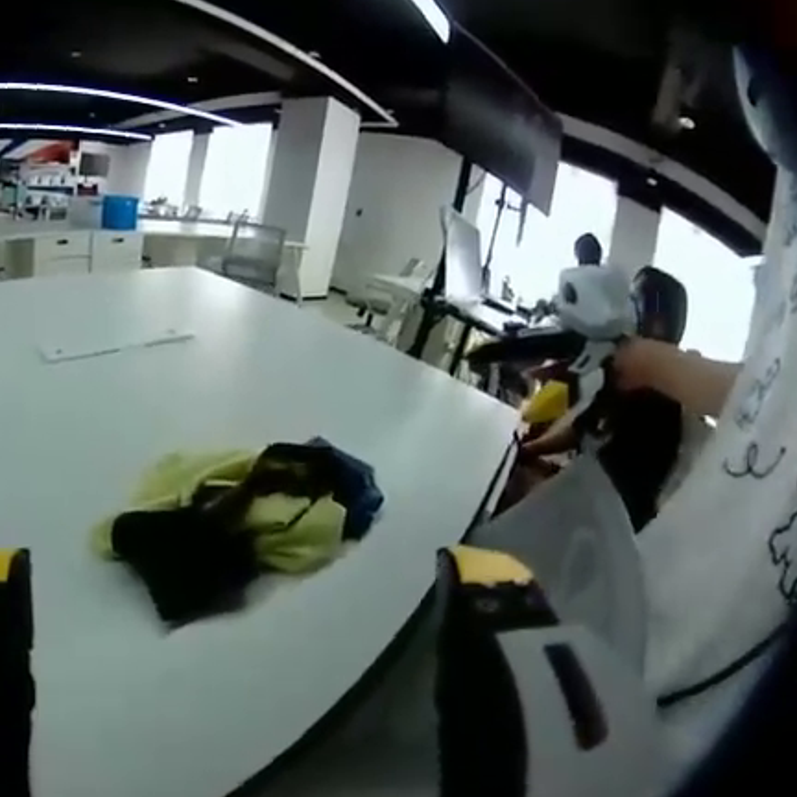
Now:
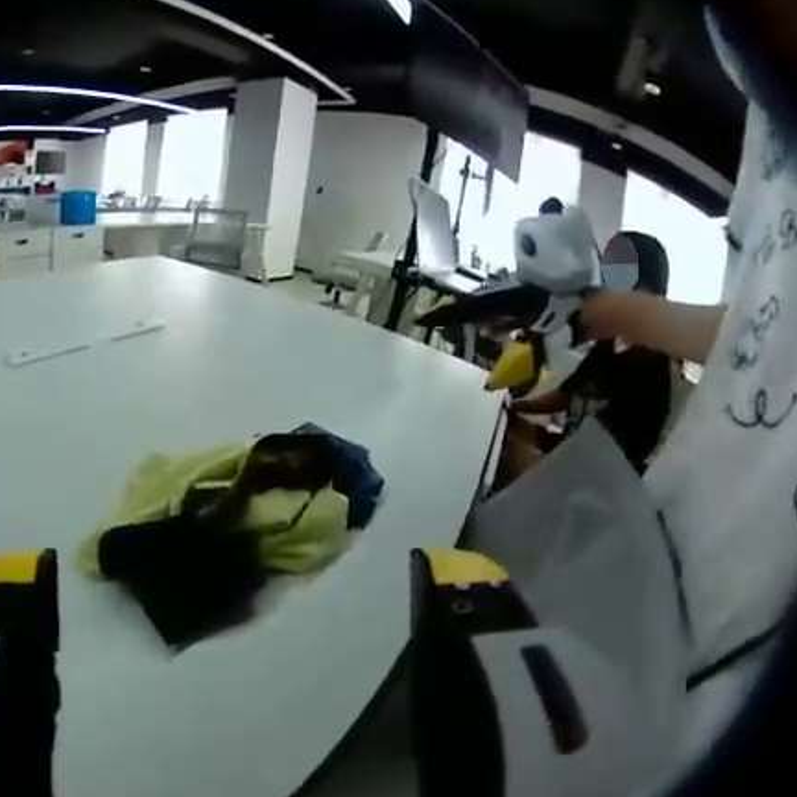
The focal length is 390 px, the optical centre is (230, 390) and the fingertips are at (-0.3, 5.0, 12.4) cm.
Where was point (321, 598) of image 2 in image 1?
[311, 597]
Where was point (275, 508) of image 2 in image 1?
[275, 510]
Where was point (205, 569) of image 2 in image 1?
[204, 558]
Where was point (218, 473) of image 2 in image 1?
[227, 473]
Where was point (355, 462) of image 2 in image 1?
[358, 477]
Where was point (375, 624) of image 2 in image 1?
[361, 626]
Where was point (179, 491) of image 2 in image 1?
[191, 486]
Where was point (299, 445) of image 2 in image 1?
[306, 456]
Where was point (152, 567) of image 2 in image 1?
[158, 551]
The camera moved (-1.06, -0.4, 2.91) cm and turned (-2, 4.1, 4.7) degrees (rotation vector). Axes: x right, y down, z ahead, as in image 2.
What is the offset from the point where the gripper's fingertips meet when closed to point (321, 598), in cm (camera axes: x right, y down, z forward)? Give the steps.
Same point in image 1: (311, 597)
Lens distortion: noticeable, but triangulation still works here
Corrected for the turn = (311, 597) rotated by (2, -4.1, -4.7) degrees = (297, 571)
Parallax in y = 571 − 598 = -27 px
Pixels from centre = 571 − 390 = 181 px
Depth = (focal length × move down − pixels from centre × move ahead) / parallax = (390 × (-0.4) − 181 × 2.91) / (-27) = (-156 − 526.71) / (-27) = -682.71 / (-27) = 25.3 cm
Right of the camera ≈ 6.8 cm
Down from the camera ≈ 15.4 cm
Offset = (right, down, depth) − fingertips = (6.8, 15.4, 25.3) − (-0.3, 5.0, 12.4) = (7.1, 10.4, 12.9) cm
If I closed now, would that point be between the fingertips? no
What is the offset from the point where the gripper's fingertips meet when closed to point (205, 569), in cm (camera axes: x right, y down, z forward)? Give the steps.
Same point in image 1: (204, 558)
Lens distortion: too large to triangulate
Depth by eye ≈ 24.1 cm
Right of the camera ≈ -1.7 cm
Down from the camera ≈ 12.0 cm
Offset = (right, down, depth) − fingertips = (-1.7, 12.0, 24.1) − (-0.3, 5.0, 12.4) = (-1.4, 7.0, 11.7) cm
If I closed now, would that point be between the fingertips? no
